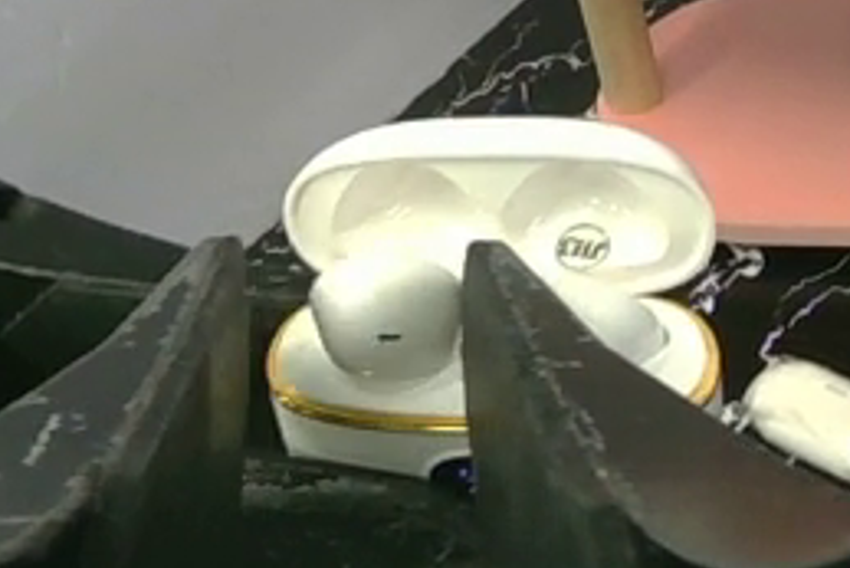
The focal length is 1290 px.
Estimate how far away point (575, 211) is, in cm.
15.5
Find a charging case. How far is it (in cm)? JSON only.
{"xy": [592, 201], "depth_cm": 15.4}
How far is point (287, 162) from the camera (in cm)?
80.2
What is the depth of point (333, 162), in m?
0.160
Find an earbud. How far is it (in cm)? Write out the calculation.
Position in the image: (382, 303)
Endpoints: (383, 254), (383, 379)
Size in the image = 379 − 254 = 125 px
Actual size ≈ 1.4 cm
Distance from the camera = focal length × actual size ÷ size in the image = 1290 × 1.4 ÷ 125 = 14.4 cm
